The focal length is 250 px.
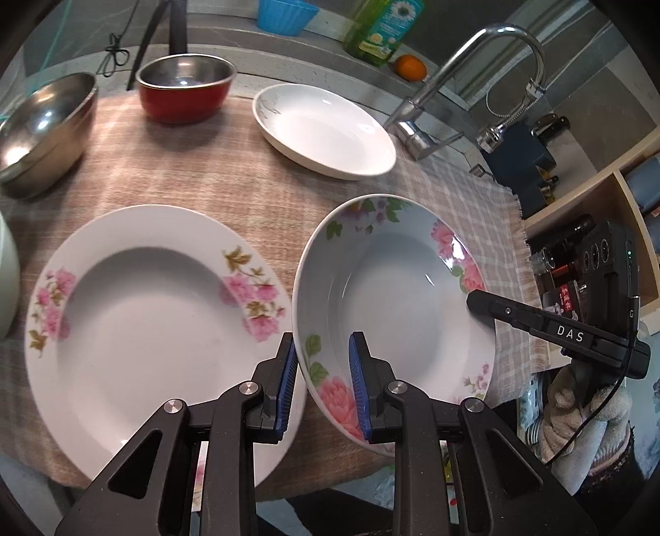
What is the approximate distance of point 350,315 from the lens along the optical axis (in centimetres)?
15.4

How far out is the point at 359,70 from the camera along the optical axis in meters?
0.363

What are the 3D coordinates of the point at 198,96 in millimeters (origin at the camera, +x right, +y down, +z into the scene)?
(-116, -162, 169)

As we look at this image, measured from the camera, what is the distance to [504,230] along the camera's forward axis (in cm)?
43.9

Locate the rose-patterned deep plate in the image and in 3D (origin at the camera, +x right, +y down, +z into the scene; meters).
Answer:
[392,305], at (0.047, 0.023, 0.171)

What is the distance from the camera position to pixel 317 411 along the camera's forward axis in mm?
171

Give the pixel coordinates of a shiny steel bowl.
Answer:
(41, 128)

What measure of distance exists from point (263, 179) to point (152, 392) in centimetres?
19.9

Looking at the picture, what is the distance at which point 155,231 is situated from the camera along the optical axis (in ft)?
0.462

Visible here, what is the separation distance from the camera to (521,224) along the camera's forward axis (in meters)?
0.428

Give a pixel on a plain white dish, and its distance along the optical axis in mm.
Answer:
(326,130), 291 mm

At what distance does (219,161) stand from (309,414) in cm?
23.0

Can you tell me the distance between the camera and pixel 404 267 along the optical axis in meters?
0.184

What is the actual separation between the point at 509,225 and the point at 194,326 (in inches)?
23.80

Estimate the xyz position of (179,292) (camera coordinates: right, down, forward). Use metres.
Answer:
(-0.099, 0.014, 0.152)

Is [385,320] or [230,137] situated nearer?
[385,320]

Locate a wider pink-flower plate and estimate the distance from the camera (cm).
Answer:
[144,313], 13.6 cm

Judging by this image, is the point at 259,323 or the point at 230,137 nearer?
the point at 259,323

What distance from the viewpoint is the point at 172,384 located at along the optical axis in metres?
0.130

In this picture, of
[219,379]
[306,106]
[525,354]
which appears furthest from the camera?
[525,354]

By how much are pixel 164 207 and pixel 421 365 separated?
212 millimetres
